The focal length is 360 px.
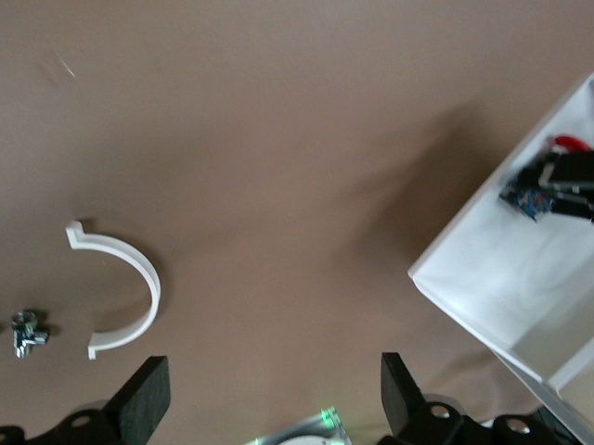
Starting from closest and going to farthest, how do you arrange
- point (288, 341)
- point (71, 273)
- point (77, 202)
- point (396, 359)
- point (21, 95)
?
point (396, 359), point (21, 95), point (77, 202), point (71, 273), point (288, 341)

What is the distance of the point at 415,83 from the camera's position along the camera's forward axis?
434mm

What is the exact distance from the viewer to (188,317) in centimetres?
50.5

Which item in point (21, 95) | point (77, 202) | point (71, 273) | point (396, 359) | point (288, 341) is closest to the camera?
point (396, 359)

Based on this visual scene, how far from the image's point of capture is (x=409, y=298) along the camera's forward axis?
0.574 meters

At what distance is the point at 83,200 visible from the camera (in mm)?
412

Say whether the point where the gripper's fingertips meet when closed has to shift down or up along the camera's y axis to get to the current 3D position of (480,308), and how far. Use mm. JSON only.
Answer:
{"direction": "down", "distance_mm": 32}

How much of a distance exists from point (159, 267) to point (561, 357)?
48.3 cm

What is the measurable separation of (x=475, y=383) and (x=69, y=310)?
0.711 metres

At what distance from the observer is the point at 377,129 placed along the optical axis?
448mm

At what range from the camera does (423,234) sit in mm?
528

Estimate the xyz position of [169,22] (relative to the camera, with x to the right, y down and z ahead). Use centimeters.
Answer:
(-13.1, -20.6, 35.9)

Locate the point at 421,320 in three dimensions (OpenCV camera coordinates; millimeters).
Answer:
(203, 157, 598)

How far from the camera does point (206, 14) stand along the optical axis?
1.189 feet

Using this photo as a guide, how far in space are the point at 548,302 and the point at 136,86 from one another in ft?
1.725

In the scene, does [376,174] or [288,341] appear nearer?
[376,174]

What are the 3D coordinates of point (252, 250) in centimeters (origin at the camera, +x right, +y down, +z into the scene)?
(-6.3, 3.3, 48.3)

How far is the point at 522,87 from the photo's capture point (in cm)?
46.4

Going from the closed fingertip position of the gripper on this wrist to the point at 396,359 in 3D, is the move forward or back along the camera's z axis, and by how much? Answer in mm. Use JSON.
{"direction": "back", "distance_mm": 23}

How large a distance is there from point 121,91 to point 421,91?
34.4 centimetres

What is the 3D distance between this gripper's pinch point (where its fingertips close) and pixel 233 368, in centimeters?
43.7

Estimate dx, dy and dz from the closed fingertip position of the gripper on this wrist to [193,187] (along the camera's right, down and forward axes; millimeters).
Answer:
(-118, -109, 268)

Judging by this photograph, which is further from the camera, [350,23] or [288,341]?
[288,341]

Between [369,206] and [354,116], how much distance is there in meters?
0.123

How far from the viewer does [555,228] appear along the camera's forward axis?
39.2 cm

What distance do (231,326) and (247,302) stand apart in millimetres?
47
